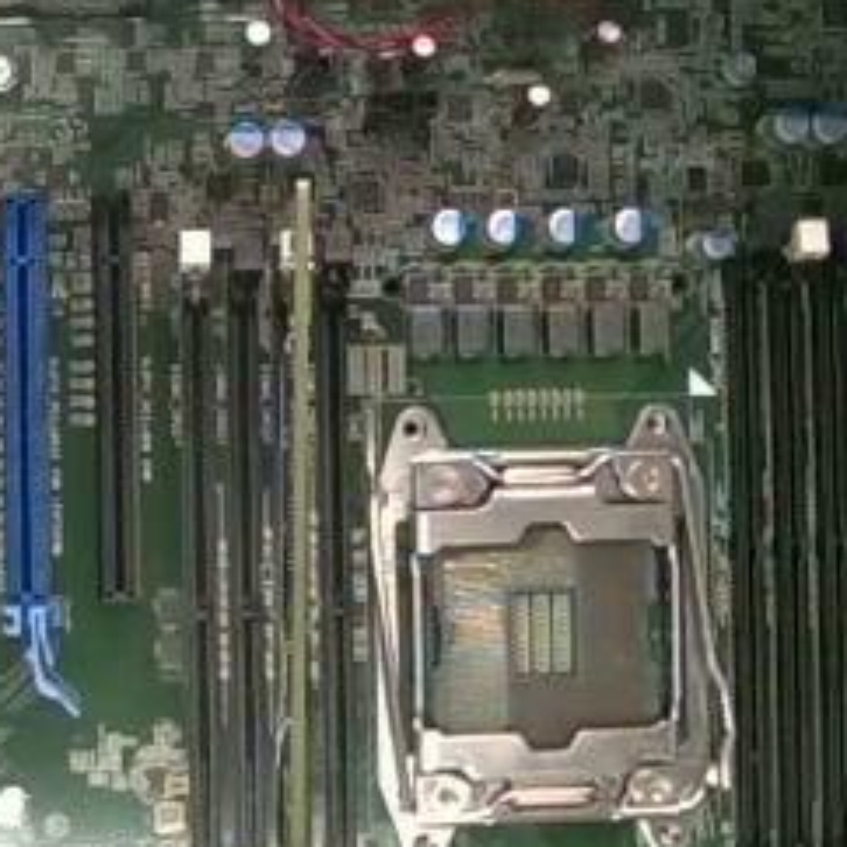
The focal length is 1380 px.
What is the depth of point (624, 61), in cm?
31.8
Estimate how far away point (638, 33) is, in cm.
31.8
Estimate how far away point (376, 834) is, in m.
0.310
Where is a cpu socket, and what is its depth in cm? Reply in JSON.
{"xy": [554, 687], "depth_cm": 31.0}
